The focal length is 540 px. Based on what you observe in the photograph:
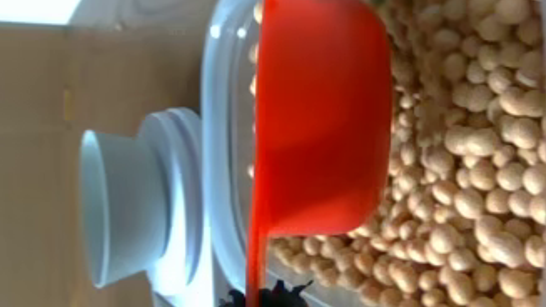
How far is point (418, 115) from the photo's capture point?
0.150 metres

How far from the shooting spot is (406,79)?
153 millimetres

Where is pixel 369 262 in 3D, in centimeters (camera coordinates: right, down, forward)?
(2.9, 3.3, 16.3)

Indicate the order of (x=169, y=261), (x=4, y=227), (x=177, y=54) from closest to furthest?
(x=169, y=261), (x=177, y=54), (x=4, y=227)

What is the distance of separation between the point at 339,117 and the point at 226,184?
0.117 meters

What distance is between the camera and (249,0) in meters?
0.193

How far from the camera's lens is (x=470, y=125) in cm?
13.4

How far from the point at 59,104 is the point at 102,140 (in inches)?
32.35

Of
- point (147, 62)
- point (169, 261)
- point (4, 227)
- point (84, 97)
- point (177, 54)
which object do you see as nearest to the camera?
point (169, 261)

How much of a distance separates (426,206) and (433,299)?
24mm

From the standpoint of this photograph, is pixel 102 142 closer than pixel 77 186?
Yes

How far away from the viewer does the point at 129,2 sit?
625mm

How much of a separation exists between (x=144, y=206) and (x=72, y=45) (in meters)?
0.798

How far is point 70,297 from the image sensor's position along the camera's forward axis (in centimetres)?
113.3

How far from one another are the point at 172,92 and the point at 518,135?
0.405 meters

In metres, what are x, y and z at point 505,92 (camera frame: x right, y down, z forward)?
(0.052, -0.014, 0.123)

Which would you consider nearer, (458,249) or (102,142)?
(458,249)

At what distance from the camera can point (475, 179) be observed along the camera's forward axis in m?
0.129

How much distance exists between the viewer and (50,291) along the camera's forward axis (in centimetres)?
111.4

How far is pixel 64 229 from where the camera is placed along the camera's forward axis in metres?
1.126

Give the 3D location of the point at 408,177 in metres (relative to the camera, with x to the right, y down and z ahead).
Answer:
(0.037, 0.007, 0.152)

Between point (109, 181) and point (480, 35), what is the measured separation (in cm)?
28.3

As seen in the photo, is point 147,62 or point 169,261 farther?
point 147,62
